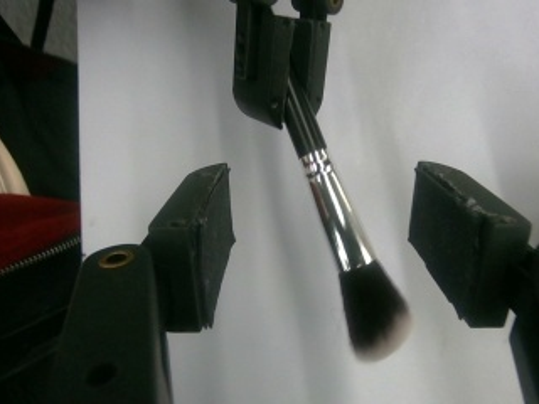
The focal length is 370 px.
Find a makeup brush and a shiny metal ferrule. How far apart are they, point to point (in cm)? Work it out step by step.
Makeup brush: pixel (374, 303), depth ≈ 12.8 cm
Shiny metal ferrule: pixel (352, 249), depth ≈ 13.3 cm
Gap across the image ≈ 2.0 cm
Depth gap = 13.3 − 12.8 = 0.5 cm
Straight-line distance = √(gap across the image² + depth gap²) = √(2.0² + 0.5²) = 2.1 cm
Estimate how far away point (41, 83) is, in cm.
32.2
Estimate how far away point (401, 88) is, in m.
0.23
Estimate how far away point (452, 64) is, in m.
0.24
